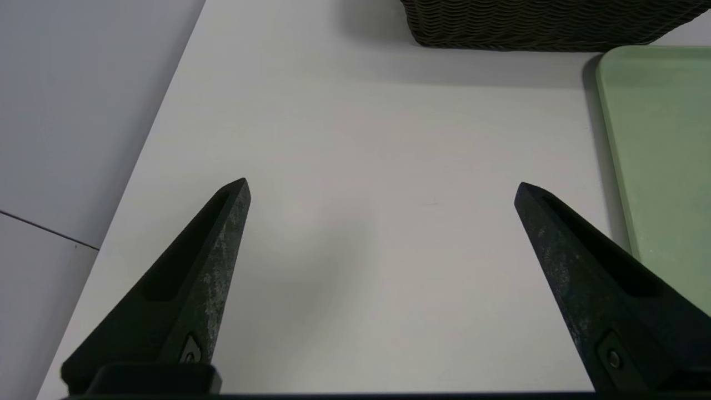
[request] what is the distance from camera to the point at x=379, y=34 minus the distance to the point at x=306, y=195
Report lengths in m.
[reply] It's 0.077 metres deeper.
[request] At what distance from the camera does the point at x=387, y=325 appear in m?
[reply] It's roughly 0.260 metres from the lens.
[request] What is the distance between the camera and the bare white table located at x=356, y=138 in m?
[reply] Somewhere near 0.331 metres.
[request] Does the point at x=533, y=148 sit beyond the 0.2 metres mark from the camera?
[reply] yep
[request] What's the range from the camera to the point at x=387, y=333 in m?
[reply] Roughly 0.258 metres from the viewpoint.
